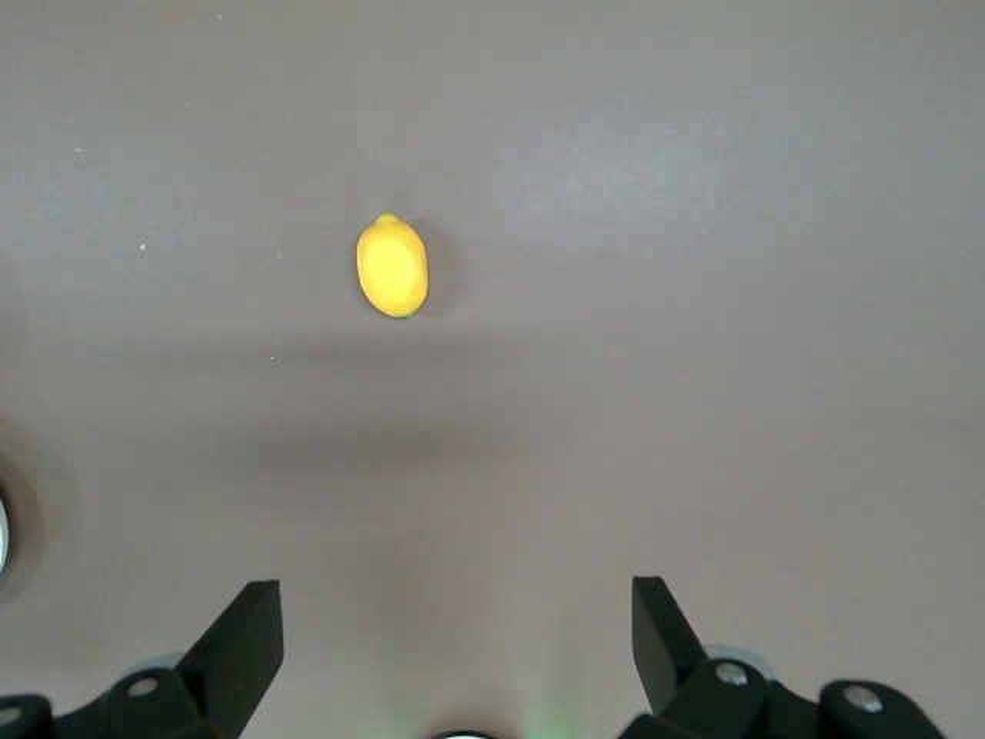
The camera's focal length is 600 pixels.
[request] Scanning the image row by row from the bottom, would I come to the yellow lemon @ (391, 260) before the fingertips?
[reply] no
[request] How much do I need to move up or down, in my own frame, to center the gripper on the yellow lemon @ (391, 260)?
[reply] up by 113 mm
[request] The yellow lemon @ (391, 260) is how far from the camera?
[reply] ~506 mm
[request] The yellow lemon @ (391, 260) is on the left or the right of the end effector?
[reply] left
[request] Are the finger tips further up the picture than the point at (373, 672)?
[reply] yes
